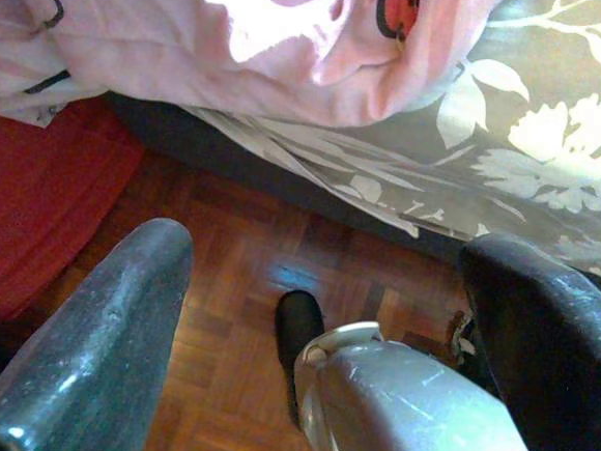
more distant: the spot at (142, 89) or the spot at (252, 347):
spot at (252, 347)
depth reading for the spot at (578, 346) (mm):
62
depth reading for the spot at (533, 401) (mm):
73
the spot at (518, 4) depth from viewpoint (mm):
223
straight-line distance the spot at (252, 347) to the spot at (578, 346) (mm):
587
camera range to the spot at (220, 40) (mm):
206
